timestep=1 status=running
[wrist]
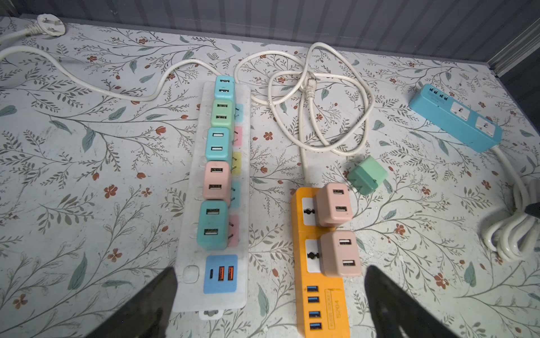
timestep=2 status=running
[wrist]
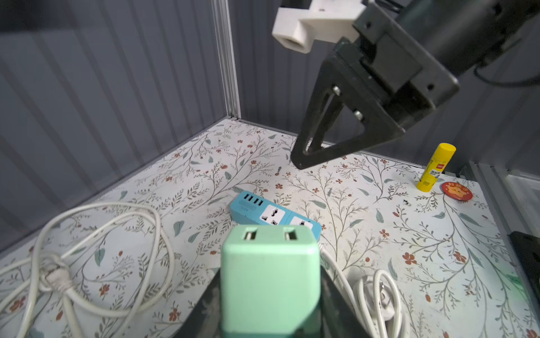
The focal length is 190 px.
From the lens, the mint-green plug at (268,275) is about 2.7 inches away.
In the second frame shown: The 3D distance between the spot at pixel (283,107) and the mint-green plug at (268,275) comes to 24.3 inches.
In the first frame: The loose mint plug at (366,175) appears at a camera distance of 11.2 inches.
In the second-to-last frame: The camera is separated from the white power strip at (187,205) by 9.0 inches.
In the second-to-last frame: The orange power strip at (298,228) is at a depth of 9.2 inches.
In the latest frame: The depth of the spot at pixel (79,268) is 11.4 inches.
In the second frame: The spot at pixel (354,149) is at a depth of 5.4 inches.
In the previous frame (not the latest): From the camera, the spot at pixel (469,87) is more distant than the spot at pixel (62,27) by 4.2 inches.
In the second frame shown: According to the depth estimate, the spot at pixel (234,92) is 27.4 inches from the camera.
